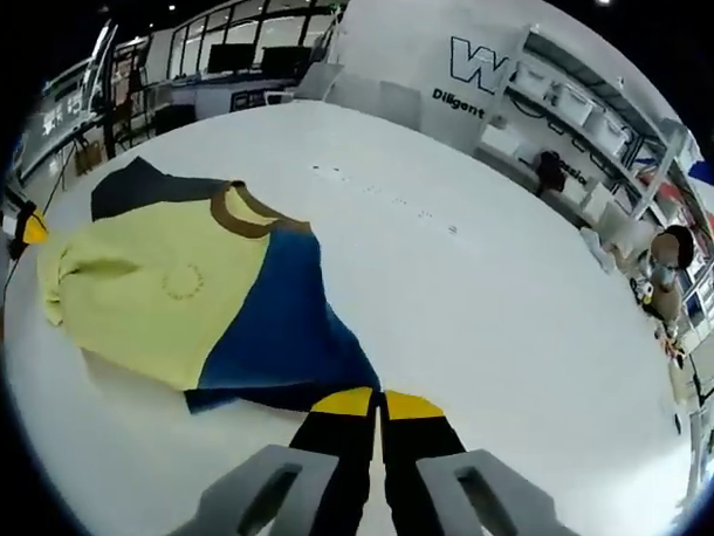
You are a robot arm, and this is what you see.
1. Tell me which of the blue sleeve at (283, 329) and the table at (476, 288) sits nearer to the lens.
The blue sleeve.
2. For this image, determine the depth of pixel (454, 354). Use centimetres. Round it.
About 19 cm.
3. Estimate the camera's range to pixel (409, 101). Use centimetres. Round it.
About 158 cm.
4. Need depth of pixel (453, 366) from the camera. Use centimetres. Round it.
About 18 cm.
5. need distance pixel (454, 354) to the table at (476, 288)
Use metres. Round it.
About 0.10 m.
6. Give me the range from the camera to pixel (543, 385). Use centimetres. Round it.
About 18 cm.
